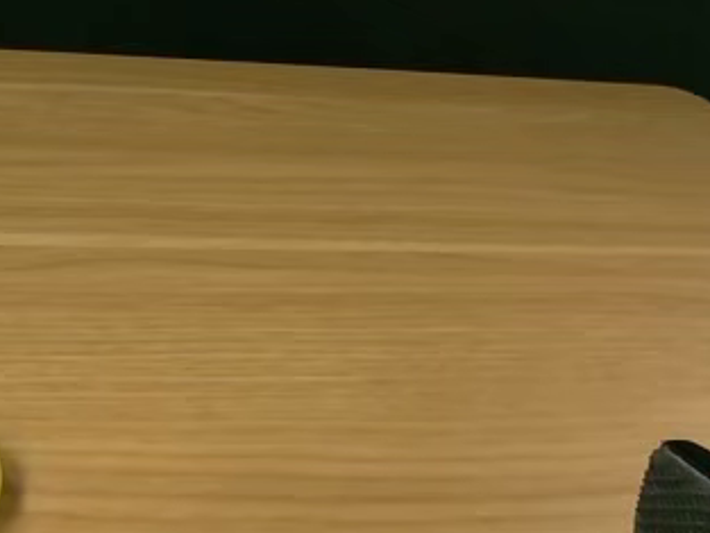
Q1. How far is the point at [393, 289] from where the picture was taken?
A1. Maybe 16.7 in.

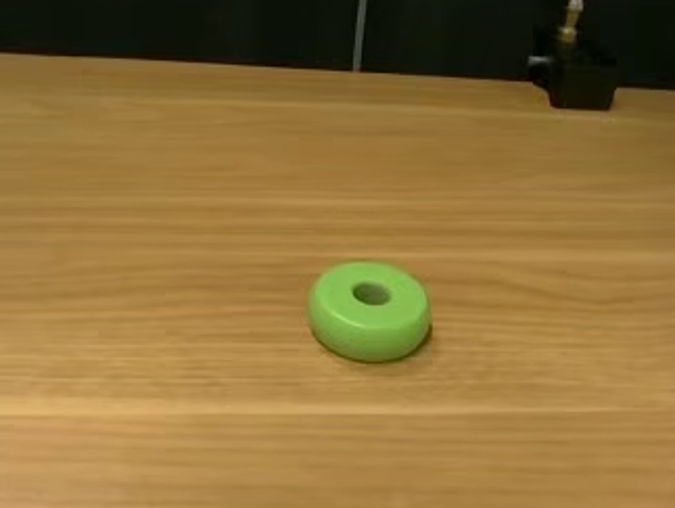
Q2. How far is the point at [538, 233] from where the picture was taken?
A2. Maybe 17.7 in.

